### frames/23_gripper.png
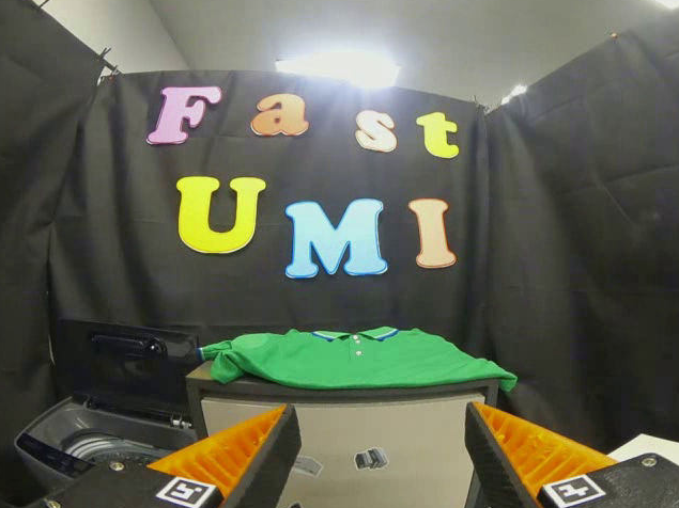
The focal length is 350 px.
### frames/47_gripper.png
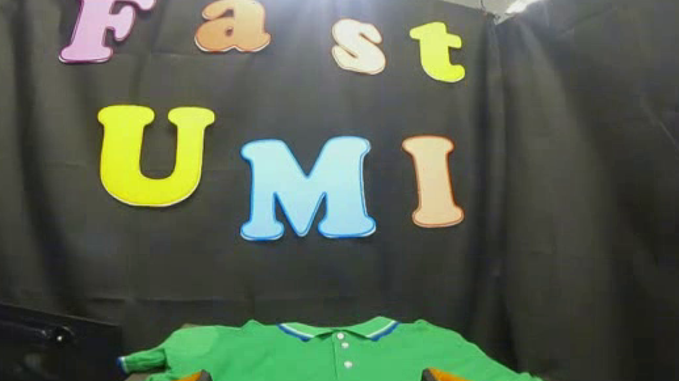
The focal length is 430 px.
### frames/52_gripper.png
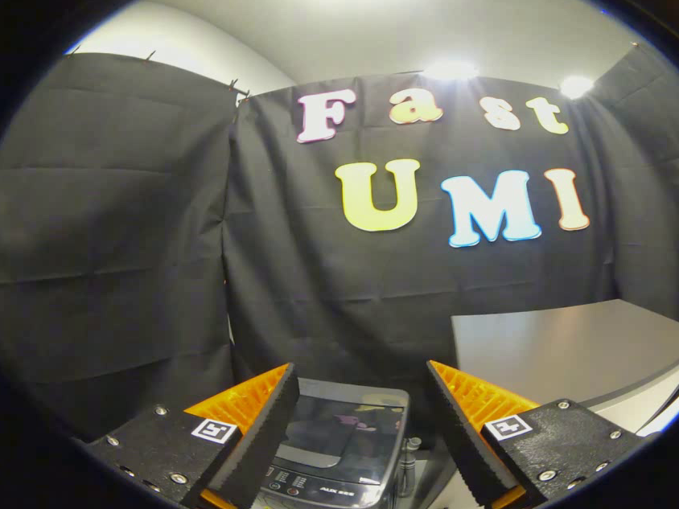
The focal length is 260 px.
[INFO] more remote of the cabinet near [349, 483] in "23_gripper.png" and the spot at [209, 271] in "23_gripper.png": the spot at [209, 271] in "23_gripper.png"
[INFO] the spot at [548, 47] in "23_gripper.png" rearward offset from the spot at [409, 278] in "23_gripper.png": 30.6 in
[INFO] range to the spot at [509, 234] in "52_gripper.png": 32.4 in
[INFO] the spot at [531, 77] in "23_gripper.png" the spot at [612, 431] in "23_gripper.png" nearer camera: the spot at [612, 431] in "23_gripper.png"
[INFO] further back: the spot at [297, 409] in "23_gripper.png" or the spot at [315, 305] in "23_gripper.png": the spot at [315, 305] in "23_gripper.png"
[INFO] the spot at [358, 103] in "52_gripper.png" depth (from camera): 40.2 in
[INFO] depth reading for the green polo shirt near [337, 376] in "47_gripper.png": 15.1 in
